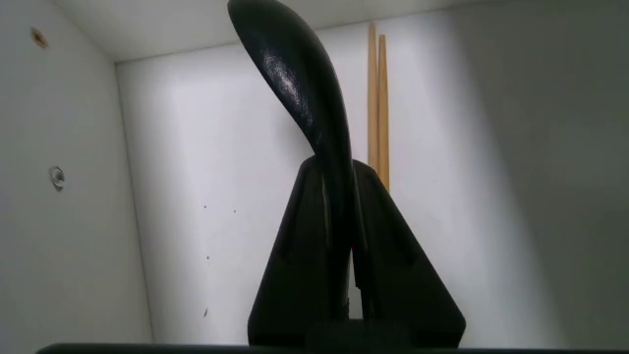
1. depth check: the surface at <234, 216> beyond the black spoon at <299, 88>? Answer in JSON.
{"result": true}
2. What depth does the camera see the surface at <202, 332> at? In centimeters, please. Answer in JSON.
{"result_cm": 17.7}
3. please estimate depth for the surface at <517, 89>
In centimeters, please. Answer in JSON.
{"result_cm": 22.2}
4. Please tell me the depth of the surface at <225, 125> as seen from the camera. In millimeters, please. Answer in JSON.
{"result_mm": 199}
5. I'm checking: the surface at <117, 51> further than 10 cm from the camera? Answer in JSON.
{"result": true}
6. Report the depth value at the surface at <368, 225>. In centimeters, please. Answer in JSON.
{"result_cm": 9.0}
